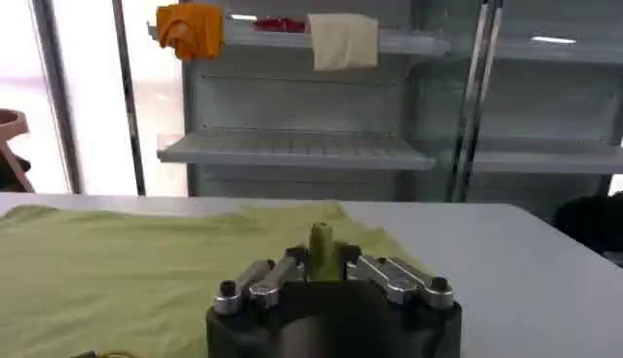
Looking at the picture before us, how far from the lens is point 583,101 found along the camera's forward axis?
1405 mm

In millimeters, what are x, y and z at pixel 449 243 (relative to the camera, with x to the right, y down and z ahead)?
(166, 72, 399)

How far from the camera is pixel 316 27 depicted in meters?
0.933

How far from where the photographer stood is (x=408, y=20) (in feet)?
4.282

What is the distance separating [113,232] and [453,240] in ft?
1.371

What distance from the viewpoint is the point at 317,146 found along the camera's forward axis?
1162 millimetres

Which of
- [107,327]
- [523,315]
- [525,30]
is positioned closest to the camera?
[107,327]

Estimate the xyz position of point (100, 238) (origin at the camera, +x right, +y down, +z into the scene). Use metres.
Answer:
(-0.250, 0.062, 0.372)

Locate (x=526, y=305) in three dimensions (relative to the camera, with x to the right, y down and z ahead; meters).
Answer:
(0.192, 0.110, 0.291)

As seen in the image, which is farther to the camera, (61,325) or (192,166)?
(192,166)

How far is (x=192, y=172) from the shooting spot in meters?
1.417

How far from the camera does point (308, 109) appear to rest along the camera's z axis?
1367 mm

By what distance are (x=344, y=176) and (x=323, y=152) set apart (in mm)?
368

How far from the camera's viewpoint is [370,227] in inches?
17.05

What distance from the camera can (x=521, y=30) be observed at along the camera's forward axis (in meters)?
1.328

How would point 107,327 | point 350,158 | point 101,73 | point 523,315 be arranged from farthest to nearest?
point 101,73
point 350,158
point 523,315
point 107,327

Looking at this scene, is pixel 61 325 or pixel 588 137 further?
pixel 588 137

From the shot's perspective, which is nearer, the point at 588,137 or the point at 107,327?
the point at 107,327

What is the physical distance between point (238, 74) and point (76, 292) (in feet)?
3.837

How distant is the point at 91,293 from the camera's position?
0.924 feet

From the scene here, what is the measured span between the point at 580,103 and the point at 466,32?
900 mm

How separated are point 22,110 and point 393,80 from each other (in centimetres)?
179.4

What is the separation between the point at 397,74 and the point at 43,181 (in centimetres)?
187.4
